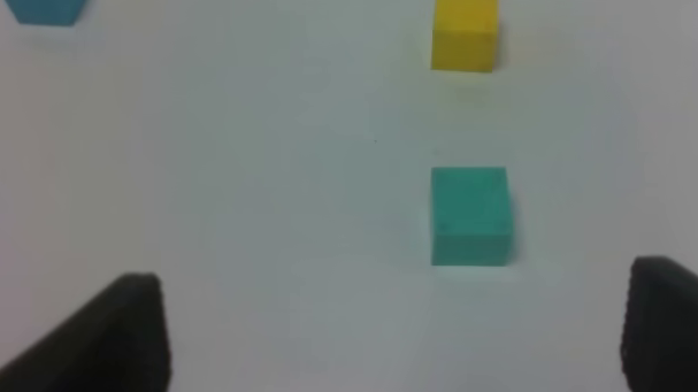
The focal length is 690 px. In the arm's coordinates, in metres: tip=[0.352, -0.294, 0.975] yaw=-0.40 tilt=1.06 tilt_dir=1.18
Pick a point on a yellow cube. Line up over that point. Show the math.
Yellow cube: at (463, 27)
Where the gripper would land: below the image
Offset right in the image ≈ 0.058 m
Offset up in the image ≈ 0.272 m
Image right, in the arm's axes = (cos(yaw), sin(yaw)) = (cos(-0.40), sin(-0.40)) = (0.921, -0.389)
Image up, in the arm's axes = (-sin(yaw), cos(yaw)) = (0.389, 0.921)
Move = offset right * image right + offset up * image up = 0.058 * (0.921, -0.389) + 0.272 * (0.389, 0.921) = (0.159, 0.228) m
Target = tip + move = (0.352, -0.294) + (0.159, 0.228) = (0.511, -0.066) m
Length of the move = sqrt(0.159^2 + 0.228^2) = 0.278 m
Lined up already (within 0.02 m)? 0.278 >= 0.02, so no
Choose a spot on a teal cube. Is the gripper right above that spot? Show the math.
Teal cube: at (469, 215)
Where the gripper would land: below the image
Offset right in the image ≈ 0.048 m
Offset up in the image ≈ 0.136 m
Image right, in the arm's axes = (cos(yaw), sin(yaw)) = (cos(-0.40), sin(-0.40)) = (0.921, -0.389)
Image up, in the arm's axes = (-sin(yaw), cos(yaw)) = (0.389, 0.921)
Move = offset right * image right + offset up * image up = 0.048 * (0.921, -0.389) + 0.136 * (0.389, 0.921) = (0.097, 0.107) m
Target = tip + move = (0.352, -0.294) + (0.097, 0.107) = (0.449, -0.187) m
Length of the move = sqrt(0.097^2 + 0.107^2) = 0.144 m
Lined up (within 0.02 m)? 0.144 >= 0.02, so no
